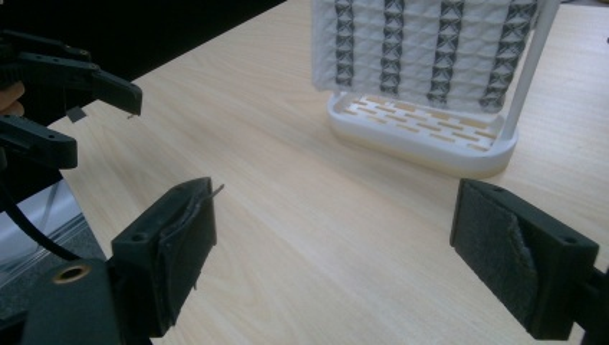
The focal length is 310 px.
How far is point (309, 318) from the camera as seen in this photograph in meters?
0.196

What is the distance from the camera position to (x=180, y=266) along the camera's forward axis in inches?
2.79

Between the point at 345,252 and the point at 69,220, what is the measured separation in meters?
1.504

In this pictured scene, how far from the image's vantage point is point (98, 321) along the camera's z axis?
49 mm

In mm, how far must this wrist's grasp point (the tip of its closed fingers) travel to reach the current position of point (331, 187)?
157

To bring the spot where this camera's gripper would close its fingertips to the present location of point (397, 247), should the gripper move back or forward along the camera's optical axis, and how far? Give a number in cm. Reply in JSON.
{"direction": "forward", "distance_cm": 10.6}

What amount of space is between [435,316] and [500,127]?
0.548ft

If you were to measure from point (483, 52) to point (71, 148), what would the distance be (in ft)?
0.851

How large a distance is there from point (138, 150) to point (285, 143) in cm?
18.0

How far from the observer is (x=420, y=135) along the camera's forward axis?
25.3 cm

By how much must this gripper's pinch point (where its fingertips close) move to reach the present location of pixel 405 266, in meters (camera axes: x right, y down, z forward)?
(0.059, 0.056, 0.096)

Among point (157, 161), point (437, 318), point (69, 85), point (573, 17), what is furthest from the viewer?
point (573, 17)

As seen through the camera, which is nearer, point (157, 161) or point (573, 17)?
point (157, 161)

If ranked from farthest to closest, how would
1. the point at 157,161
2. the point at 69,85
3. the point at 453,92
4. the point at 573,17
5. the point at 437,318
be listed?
the point at 573,17 → the point at 157,161 → the point at 69,85 → the point at 453,92 → the point at 437,318

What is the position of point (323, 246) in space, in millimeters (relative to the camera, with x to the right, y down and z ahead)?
(15, 55, 230)

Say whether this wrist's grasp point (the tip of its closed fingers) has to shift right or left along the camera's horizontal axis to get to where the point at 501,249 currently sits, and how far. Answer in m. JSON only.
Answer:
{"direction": "right", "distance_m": 0.041}

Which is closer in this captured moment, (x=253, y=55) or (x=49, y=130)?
(x=49, y=130)

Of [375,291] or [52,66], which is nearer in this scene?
[375,291]

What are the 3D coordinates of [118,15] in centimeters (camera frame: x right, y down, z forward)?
(-51.9, -44.0, 86.8)

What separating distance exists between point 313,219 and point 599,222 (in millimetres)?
192

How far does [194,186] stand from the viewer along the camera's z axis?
0.289 ft

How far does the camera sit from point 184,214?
76 mm

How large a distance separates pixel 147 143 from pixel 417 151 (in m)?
0.303

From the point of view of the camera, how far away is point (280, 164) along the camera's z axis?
0.300m

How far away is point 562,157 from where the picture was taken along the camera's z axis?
0.801 feet

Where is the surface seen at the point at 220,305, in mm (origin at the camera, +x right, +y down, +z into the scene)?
(-57, 91, 214)

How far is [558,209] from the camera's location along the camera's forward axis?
0.215 meters
